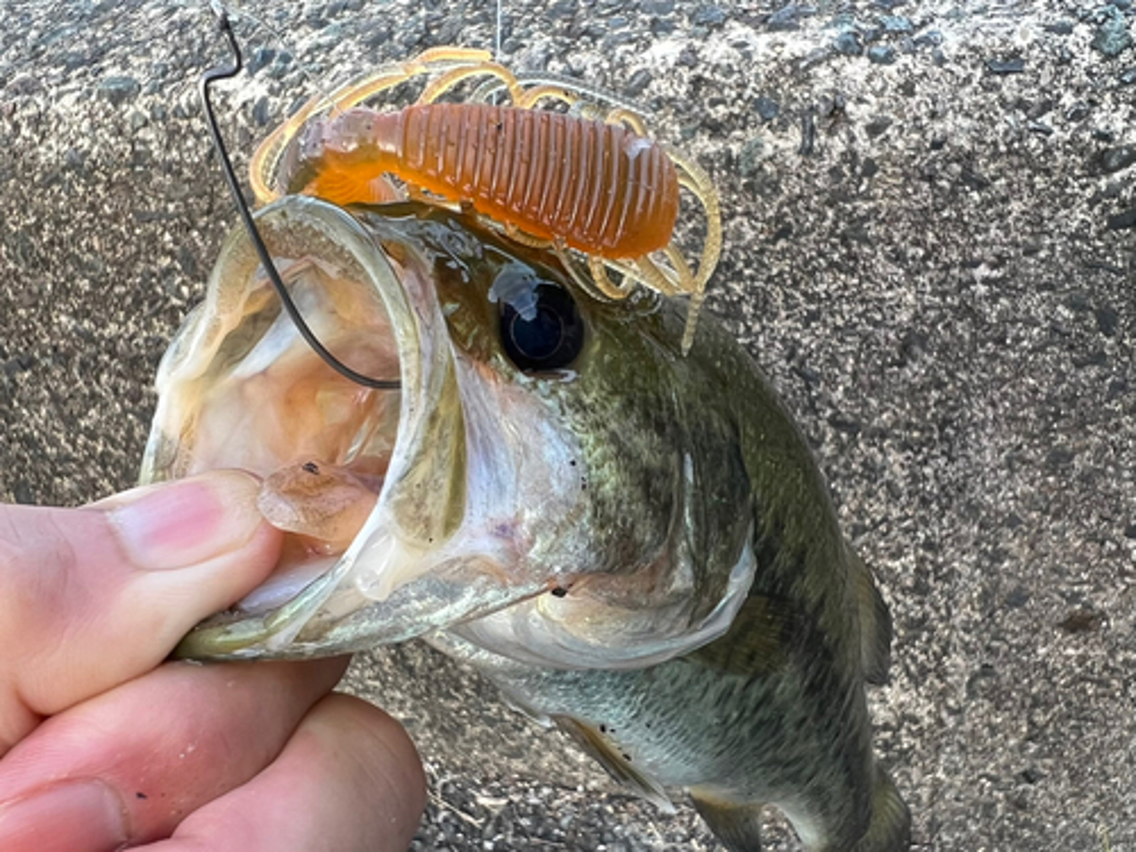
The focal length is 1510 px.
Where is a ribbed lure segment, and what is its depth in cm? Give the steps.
Location: (544, 173)
Endpoints: (382, 126), (678, 212)
Span in the image = √((678 − 382)² + (212 − 126)²) = 308 px
Real span ≈ 4.3 cm
Depth = focal length × real span ÷ span in the image = 1510 × 4.3 ÷ 308 = 21.1 cm
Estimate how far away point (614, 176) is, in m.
0.21
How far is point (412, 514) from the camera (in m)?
0.21
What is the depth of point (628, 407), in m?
0.24
